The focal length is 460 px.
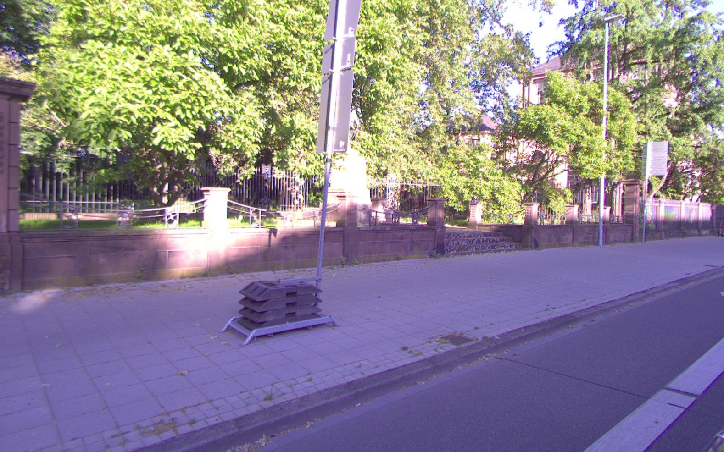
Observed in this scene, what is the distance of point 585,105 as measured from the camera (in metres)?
17.8

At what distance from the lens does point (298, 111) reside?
8.02m

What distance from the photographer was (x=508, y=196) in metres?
18.2

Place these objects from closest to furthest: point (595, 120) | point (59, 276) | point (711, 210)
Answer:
point (59, 276)
point (595, 120)
point (711, 210)

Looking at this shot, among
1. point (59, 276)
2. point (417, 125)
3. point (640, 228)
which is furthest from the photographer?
point (417, 125)

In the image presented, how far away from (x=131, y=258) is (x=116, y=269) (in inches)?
9.8

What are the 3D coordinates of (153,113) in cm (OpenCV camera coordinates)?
(-267, -139, 582)

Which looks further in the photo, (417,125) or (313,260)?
(417,125)

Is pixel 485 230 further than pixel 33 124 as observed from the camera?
Yes

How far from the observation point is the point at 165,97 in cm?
580

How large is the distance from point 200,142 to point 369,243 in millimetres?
4734

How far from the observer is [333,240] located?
380 inches

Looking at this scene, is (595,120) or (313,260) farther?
(595,120)

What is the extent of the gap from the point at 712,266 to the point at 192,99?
13.3 meters

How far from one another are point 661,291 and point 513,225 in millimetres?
7032

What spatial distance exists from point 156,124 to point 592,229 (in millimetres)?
16744

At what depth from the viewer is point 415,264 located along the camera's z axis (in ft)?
32.9

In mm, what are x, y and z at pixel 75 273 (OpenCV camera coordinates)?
(-4122, 655, 6620)

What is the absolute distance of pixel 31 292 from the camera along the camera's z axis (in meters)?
6.15

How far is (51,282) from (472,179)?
52.2 ft

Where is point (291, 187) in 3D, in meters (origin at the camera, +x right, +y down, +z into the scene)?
(-4.57, -2.42, 29.46)

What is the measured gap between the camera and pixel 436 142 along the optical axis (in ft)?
131

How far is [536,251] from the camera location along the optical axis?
13.7 m
